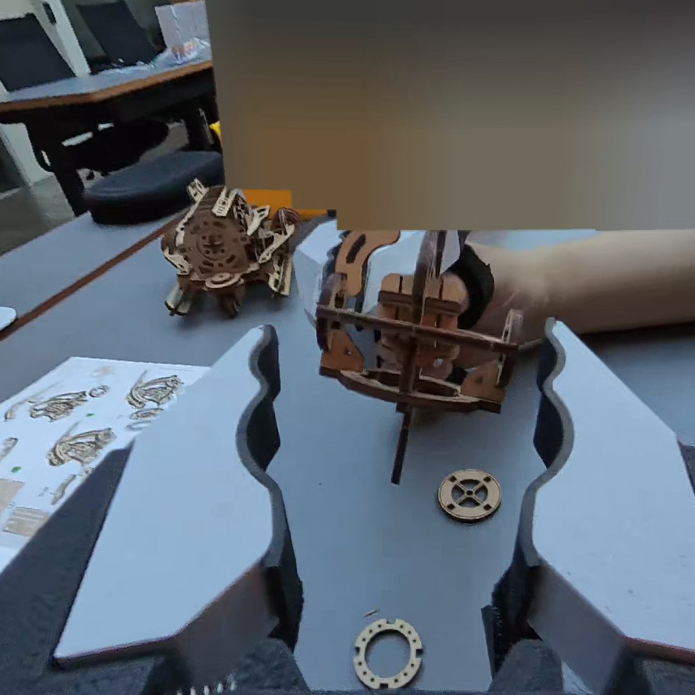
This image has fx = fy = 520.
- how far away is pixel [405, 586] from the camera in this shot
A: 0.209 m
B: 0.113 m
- A
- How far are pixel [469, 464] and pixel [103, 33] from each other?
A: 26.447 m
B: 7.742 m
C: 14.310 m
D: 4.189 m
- D
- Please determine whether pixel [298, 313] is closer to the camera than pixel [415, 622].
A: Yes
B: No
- B
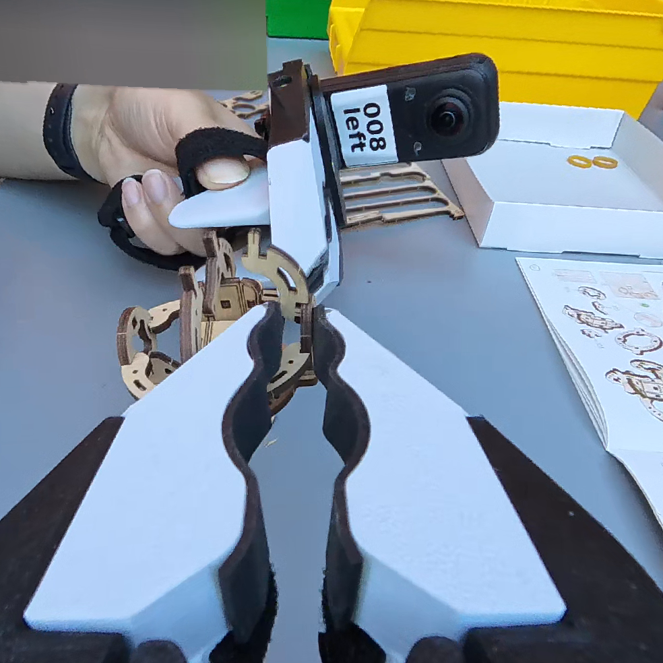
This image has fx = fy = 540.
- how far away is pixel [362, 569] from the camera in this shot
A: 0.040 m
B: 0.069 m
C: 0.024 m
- B
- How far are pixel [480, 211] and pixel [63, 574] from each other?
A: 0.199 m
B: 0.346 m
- B
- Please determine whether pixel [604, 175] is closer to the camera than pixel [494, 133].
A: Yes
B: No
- B
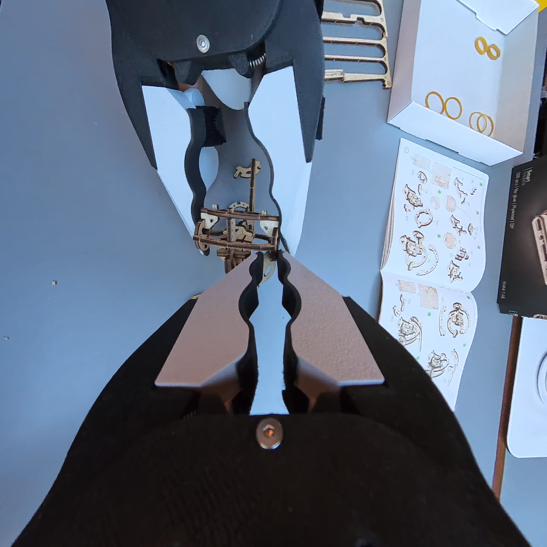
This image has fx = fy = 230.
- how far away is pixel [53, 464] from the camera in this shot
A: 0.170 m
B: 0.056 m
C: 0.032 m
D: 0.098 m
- A
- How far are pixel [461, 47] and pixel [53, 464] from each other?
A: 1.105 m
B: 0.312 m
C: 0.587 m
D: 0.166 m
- C
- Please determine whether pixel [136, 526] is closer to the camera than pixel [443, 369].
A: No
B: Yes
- B
